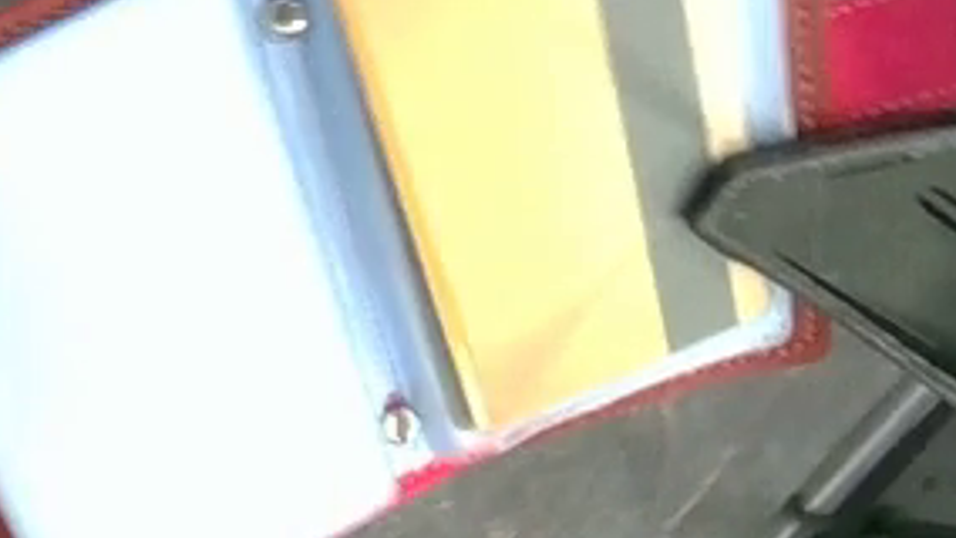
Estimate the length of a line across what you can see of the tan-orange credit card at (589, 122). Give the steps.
True size: about 5.7 cm
Edge pixels: (396, 186), (758, 68)
Apparent size = sqrt((758 - 396)^2 + (186 - 68)^2) = 381 px
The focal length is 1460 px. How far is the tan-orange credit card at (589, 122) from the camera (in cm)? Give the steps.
Distance = focal length * true size / apparent size = 1460 * 5.7 / 381 = 21.8 cm
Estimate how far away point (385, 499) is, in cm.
24.6
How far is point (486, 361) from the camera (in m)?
0.233
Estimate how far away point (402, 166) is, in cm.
21.1
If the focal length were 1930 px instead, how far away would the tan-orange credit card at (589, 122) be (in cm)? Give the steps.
Distance = focal length * true size / apparent size = 1930 * 5.7 / 381 = 28.9 cm
